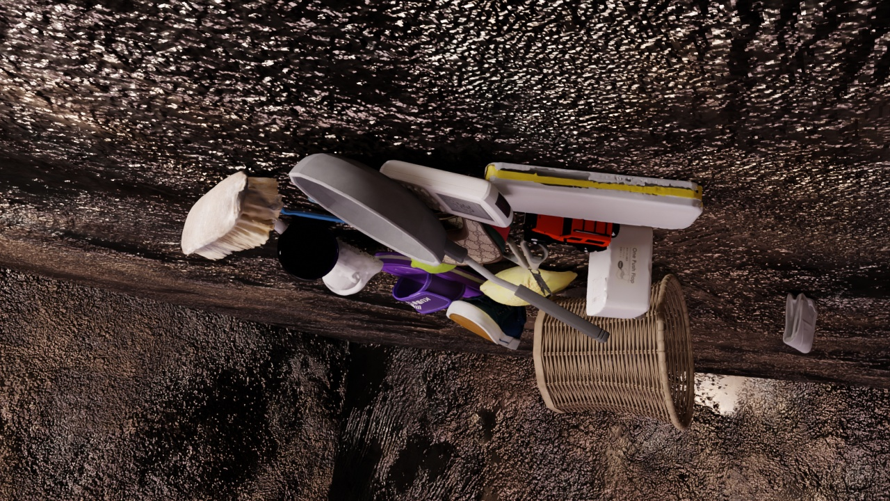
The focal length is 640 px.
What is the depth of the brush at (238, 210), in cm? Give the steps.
Edges: (187, 214), (280, 214)
True span across the view ≈ 11.8 cm
Apparent span = 280 − 187 = 93 px
Distance from the camera = focal length × true span / apparent span = 640 × 11.8 / 93 = 81.2 cm
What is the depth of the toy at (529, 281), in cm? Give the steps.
Edges: (479, 288), (577, 275)
True span across the view ≈ 16.3 cm
Apparent span = √((577 − 479)² + (288 − 275)²) = 99 px
Distance from the camera = focal length × true span / apparent span = 640 × 16.3 / 99 = 105.4 cm
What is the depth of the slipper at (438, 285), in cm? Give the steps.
Edges: (375, 256), (484, 280)
True span across the view ≈ 20.4 cm
Apparent span = √((484 − 375)² + (280 − 256)²) = 112 px
Distance from the camera = focal length × true span / apparent span = 640 × 20.4 / 112 = 116.6 cm
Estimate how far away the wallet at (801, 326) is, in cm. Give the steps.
Edges: (803, 293), (797, 350)
True span across the view ≈ 8.9 cm
Apparent span = √((803 − 797)² + (350 − 293)²) = 57 px
Distance from the camera = focal length × true span / apparent span = 640 × 8.9 / 57 = 99.9 cm
